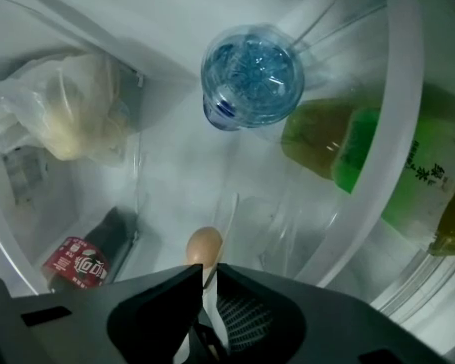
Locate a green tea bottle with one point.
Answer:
(422, 182)

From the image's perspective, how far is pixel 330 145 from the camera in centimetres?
14.6

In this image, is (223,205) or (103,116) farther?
(223,205)

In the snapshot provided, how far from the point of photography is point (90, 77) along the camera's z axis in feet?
0.353

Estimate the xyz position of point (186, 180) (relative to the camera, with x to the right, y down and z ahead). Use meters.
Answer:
(-0.092, -0.004, 0.331)

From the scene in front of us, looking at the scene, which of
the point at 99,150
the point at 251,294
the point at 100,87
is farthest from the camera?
the point at 99,150

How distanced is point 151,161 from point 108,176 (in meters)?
0.117

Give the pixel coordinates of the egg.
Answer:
(204, 244)

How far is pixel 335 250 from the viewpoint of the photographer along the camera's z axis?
14.82 inches

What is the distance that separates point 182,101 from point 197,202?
224 mm

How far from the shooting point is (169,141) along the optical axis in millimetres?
296

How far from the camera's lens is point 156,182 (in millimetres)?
322

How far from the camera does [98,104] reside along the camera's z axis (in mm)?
134

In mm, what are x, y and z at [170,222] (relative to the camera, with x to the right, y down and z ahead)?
(-147, 105, 364)

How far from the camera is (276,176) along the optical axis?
345 mm

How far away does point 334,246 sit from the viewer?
384 mm

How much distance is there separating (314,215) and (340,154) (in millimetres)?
305

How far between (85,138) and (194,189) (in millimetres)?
240

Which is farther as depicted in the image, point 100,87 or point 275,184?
point 275,184
